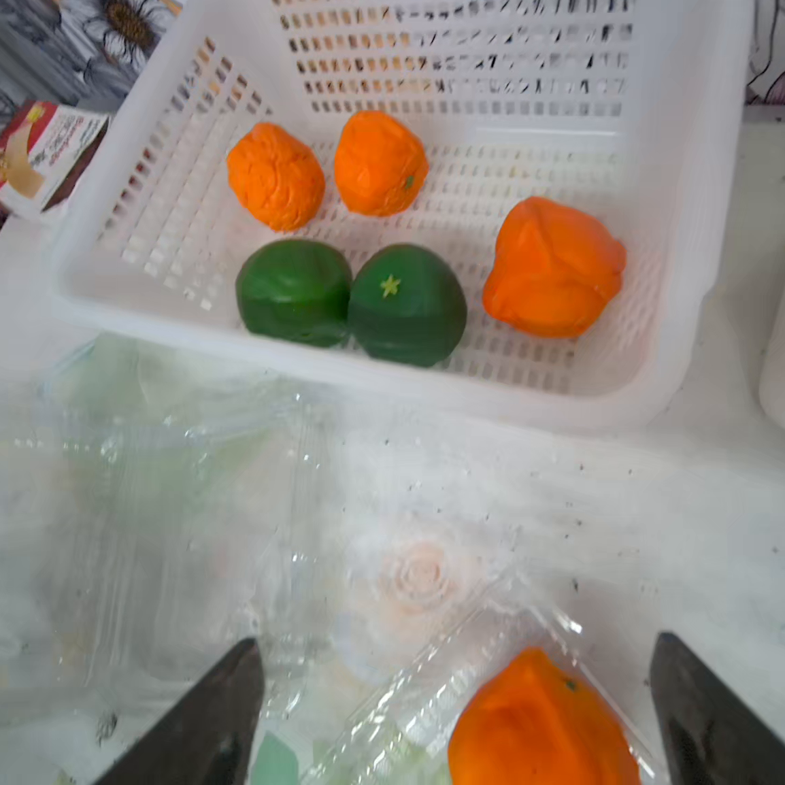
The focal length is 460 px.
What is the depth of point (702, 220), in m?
0.19
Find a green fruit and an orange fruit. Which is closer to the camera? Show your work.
Green fruit: at (408, 298), depth ≈ 25.5 cm
Orange fruit: at (381, 165), depth ≈ 30.8 cm
Comparison: 25.5 < 30.8
Closer to the camera: green fruit
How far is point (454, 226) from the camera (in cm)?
33.6
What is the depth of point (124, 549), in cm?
32.3
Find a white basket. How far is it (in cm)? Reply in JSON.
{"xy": [562, 80], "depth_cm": 31.6}
